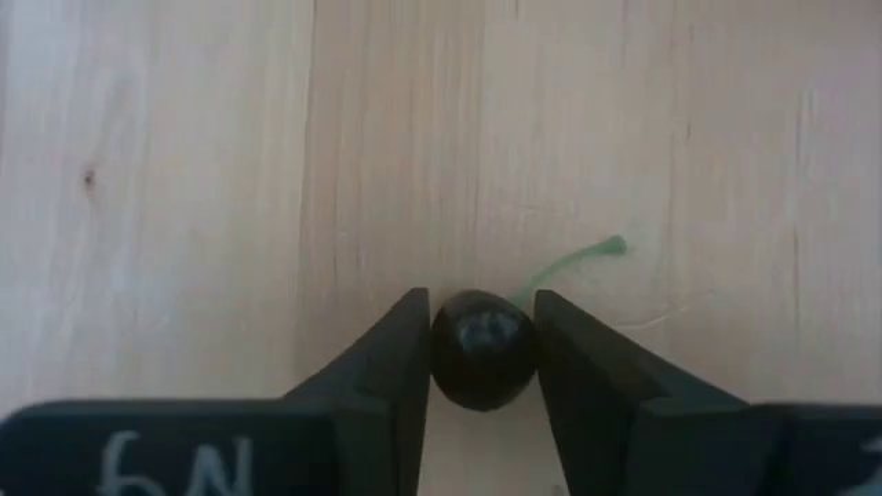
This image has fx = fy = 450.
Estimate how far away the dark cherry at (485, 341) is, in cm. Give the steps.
Actual span ≈ 2.5 cm
Edge pixels: (451, 400), (509, 303)
Span in pixels = √((509 - 451)² + (400 - 303)²) = 113 px
Depth = focal length · actual span / span in pixels = 450 · 2.5 / 113 = 10.0 cm
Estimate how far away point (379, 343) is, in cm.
7.6
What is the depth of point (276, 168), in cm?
11.9
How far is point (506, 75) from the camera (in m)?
0.114
